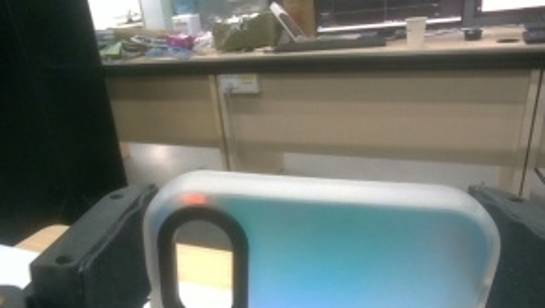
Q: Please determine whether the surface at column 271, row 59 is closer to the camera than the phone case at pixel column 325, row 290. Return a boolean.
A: False
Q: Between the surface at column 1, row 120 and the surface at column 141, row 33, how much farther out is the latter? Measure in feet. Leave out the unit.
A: 2.2
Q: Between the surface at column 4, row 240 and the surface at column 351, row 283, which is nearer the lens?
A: surface at column 351, row 283
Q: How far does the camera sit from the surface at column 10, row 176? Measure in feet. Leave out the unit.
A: 4.7
